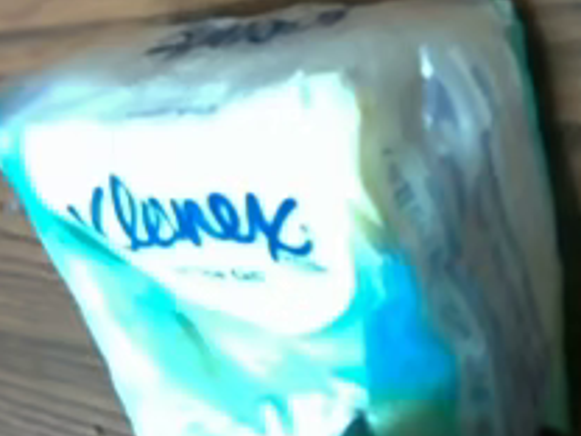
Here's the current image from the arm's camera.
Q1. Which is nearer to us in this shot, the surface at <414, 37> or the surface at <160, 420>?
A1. the surface at <414, 37>

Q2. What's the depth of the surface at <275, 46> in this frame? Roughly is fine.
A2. ~8 centimetres

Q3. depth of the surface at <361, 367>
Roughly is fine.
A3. ~8 centimetres

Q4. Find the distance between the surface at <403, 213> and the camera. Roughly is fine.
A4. ~7 centimetres

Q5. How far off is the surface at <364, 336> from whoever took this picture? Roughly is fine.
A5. ~8 centimetres

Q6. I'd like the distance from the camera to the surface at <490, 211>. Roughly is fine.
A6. ~8 centimetres

